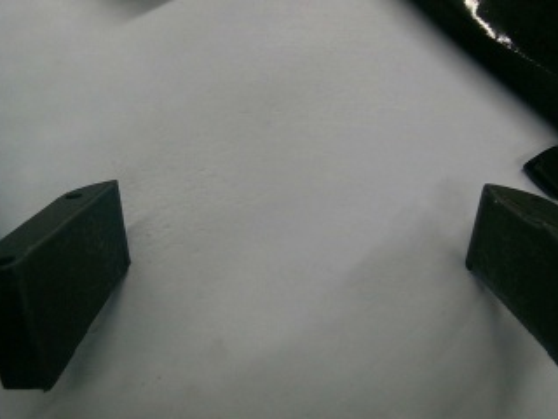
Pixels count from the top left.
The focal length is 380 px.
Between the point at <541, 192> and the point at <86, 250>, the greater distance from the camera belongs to the point at <541, 192>.
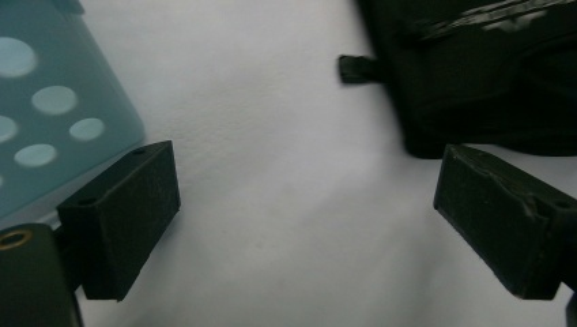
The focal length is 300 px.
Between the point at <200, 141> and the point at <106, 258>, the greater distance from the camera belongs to the point at <200, 141>.
